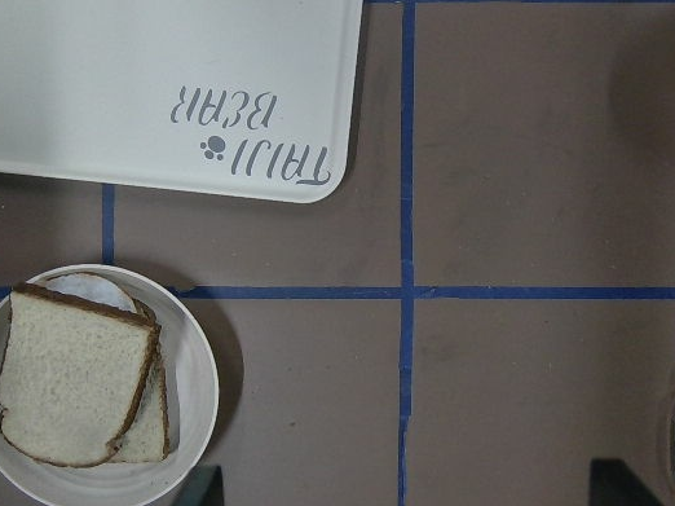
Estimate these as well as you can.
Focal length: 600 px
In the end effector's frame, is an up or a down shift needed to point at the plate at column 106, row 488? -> down
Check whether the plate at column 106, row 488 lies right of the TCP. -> no
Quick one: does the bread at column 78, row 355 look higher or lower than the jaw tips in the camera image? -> higher
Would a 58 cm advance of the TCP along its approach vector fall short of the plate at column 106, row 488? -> no
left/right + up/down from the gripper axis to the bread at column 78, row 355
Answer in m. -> left: 0.224 m / down: 0.047 m
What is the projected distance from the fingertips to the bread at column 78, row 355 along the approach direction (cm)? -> about 28.9 cm
